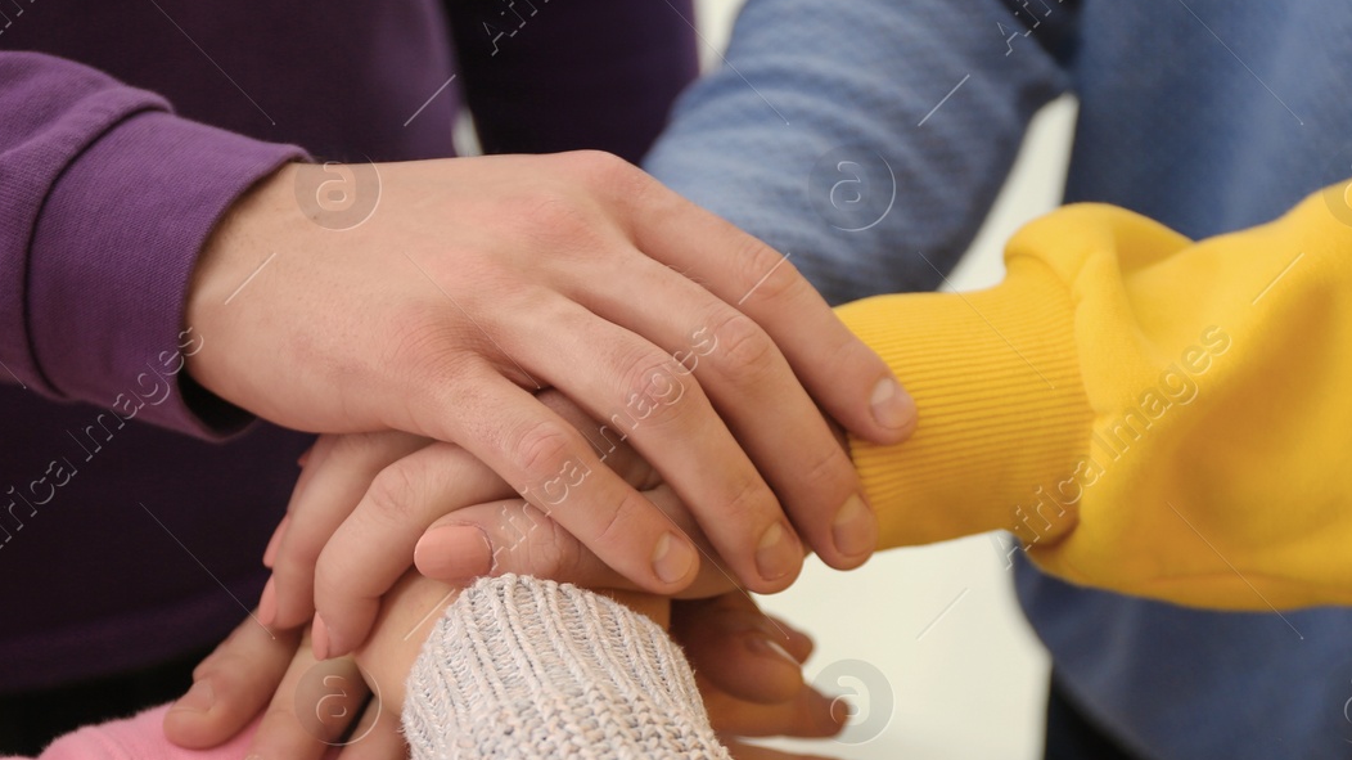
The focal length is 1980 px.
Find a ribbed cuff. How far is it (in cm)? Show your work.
Position in the image: (976, 410)
Opposite edges: (960, 535), (1013, 268)
Size in pixels = sqrt((1013 - 960)^2 + (535 - 268)^2) = 272 px
Real size: about 7.5 cm
Depth = focal length * real size / size in pixels = 1980 * 7.5 / 272 = 54.6 cm
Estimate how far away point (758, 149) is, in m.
0.62
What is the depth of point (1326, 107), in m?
0.59
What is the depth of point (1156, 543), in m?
0.52
